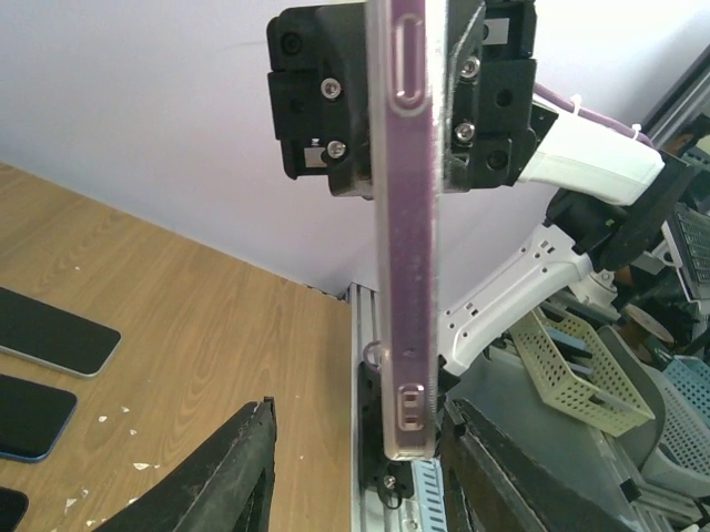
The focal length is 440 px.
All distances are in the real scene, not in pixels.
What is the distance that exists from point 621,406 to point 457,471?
0.864m

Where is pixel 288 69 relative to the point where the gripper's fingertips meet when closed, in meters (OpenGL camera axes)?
(-0.025, 0.110, -0.068)

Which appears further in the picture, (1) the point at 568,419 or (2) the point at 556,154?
(1) the point at 568,419

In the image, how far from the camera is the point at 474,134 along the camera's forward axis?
0.515 feet

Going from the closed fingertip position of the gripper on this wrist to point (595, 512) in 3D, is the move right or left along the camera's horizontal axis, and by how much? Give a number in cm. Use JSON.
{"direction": "right", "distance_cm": 2.9}

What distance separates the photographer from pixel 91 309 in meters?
0.510

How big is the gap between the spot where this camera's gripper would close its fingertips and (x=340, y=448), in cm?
46.7

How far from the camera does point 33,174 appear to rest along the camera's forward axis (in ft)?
2.126

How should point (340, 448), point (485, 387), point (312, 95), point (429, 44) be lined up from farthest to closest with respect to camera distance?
1. point (485, 387)
2. point (340, 448)
3. point (312, 95)
4. point (429, 44)

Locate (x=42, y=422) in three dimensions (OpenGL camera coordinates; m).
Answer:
(-0.277, -0.136, -0.384)

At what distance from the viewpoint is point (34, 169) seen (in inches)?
27.56

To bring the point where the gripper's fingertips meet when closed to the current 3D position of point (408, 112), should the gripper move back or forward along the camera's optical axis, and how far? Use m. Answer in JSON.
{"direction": "back", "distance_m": 0.031}

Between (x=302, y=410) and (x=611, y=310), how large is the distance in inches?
43.55

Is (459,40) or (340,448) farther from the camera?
(340,448)

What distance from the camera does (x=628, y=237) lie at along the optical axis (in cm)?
42.7

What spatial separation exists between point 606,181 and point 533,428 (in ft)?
1.680

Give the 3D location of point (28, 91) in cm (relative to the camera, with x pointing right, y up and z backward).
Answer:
(-48.4, 26.7, -64.1)

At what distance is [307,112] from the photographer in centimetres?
17.6

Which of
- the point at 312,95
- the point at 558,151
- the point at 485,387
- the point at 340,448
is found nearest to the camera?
the point at 312,95

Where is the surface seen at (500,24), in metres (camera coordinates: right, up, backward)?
(0.054, 0.091, -0.159)

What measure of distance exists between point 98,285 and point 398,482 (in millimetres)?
444

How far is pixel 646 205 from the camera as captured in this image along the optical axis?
0.409m

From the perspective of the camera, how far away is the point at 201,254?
69.0cm

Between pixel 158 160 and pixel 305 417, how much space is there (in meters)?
0.469

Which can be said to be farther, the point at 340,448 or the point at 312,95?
the point at 340,448

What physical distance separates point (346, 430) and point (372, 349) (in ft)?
0.540

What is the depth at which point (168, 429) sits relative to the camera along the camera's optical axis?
0.441 metres
